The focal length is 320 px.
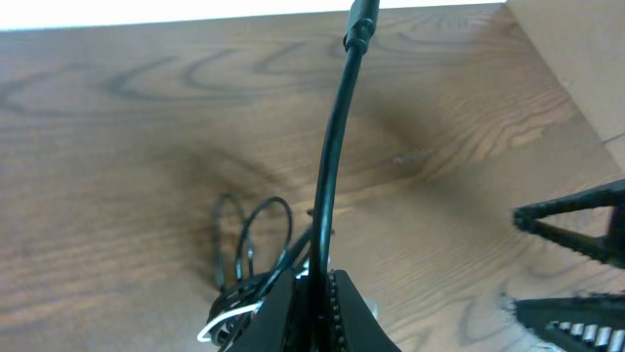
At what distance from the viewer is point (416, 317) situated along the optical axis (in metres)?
0.408

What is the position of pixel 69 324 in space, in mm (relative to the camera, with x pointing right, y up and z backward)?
(-232, -140, -297)

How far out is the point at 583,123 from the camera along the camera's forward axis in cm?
70.3

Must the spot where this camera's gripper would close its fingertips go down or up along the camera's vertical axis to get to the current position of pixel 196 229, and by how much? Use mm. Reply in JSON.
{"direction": "down", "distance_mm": 27}

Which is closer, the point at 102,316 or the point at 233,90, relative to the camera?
the point at 102,316

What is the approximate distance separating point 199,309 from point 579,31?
35.43 inches

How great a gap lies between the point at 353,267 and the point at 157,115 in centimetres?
31.4

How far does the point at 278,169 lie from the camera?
426 mm

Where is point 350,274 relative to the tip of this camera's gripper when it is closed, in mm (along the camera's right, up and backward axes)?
(46, -90, -307)

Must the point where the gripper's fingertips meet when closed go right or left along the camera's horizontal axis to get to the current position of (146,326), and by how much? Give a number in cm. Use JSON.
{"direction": "left", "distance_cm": 16.7}

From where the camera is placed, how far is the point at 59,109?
0.366 m

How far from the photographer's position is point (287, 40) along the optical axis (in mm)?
518

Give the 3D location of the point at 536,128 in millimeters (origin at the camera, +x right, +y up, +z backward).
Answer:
(452, 97, -641)

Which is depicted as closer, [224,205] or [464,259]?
[224,205]

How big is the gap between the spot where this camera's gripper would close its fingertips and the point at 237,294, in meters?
0.259

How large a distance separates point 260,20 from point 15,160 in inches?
14.87

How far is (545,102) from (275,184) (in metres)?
0.643

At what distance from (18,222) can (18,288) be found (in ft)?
0.213

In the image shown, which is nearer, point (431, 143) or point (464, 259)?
point (464, 259)

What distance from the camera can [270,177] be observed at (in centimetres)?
41.8

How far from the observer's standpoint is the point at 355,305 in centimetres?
7.1

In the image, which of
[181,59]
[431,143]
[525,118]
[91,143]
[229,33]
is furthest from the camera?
[525,118]

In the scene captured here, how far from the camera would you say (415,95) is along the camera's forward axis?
56.5cm

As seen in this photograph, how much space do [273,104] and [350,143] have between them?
0.415 ft

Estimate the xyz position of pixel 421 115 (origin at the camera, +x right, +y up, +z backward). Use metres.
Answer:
(0.185, 0.105, -0.550)

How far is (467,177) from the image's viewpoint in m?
0.529

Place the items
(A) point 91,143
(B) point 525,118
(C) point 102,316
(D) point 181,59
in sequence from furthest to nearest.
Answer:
(B) point 525,118
(D) point 181,59
(A) point 91,143
(C) point 102,316
